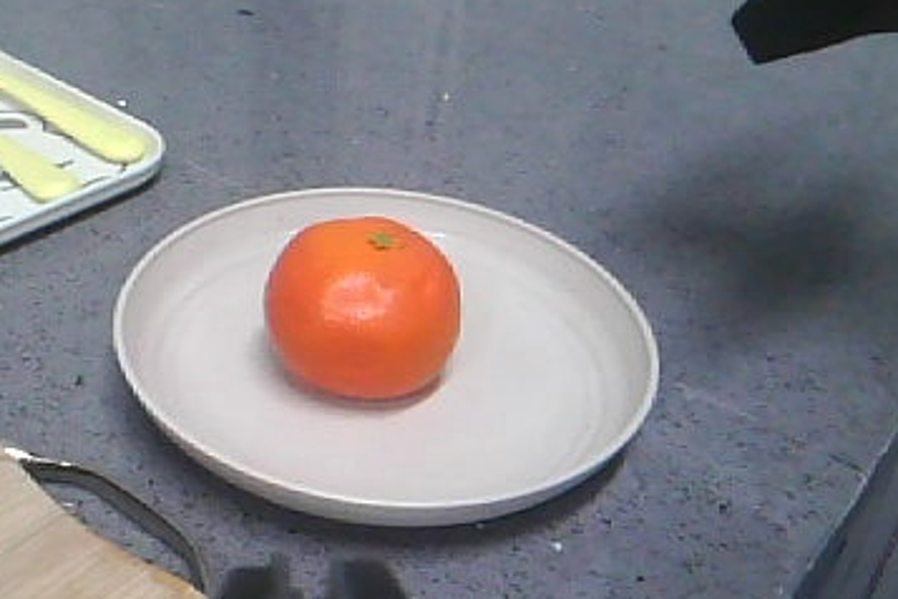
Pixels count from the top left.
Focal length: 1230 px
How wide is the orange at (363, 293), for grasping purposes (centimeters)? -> 6.9 centimeters.
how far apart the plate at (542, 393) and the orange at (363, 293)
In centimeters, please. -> 8.7 centimeters.
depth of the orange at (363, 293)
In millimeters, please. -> 427 millimeters.
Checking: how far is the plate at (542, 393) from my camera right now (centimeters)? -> 46.7 centimeters.
